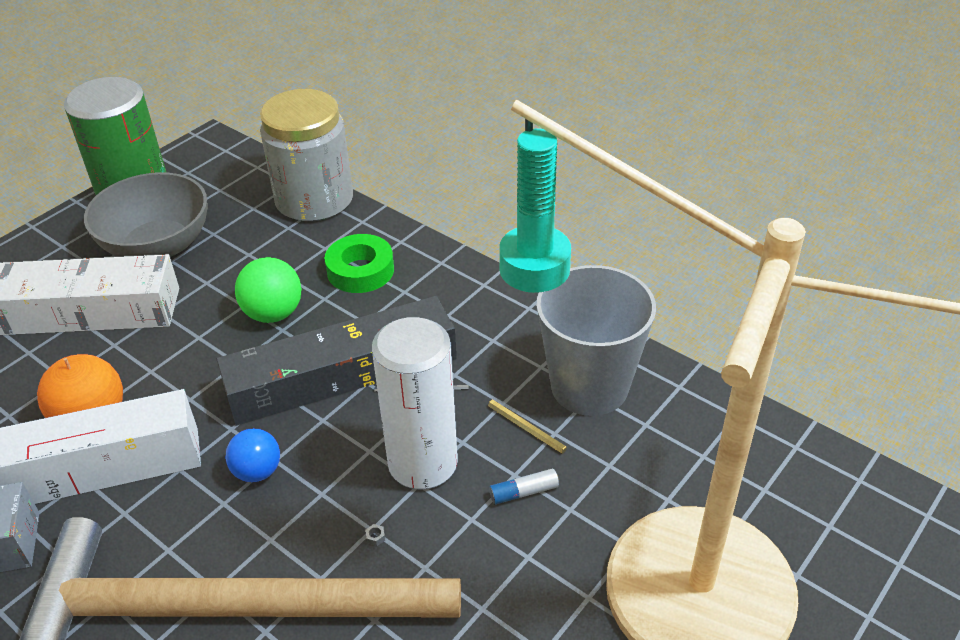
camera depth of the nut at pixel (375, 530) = 716 millimeters.
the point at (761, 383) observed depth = 521 millimeters.
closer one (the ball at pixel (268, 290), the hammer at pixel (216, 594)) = The hammer.
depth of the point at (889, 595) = 672 millimeters.
